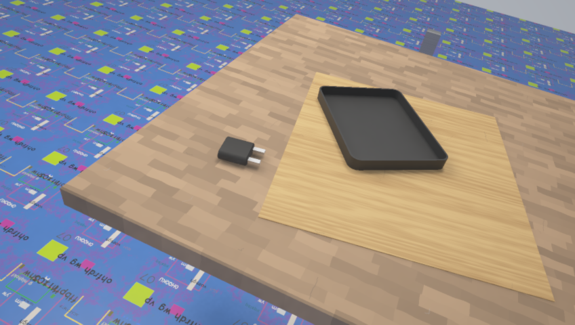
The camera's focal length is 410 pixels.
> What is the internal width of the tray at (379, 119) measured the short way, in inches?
5.3 inches.
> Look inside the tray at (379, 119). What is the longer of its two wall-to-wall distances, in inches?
7.0 inches.
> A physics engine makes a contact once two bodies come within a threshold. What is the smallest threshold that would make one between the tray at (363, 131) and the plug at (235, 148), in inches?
4.1 inches.
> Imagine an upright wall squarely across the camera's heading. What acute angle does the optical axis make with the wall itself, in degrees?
51 deg.
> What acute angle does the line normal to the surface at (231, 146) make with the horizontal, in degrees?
90 deg.
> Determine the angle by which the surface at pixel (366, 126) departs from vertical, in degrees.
90 deg.
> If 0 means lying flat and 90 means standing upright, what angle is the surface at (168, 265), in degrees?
0 deg.
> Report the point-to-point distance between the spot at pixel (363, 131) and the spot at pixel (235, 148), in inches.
7.8 inches.
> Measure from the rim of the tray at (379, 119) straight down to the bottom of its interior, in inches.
0.6 inches.
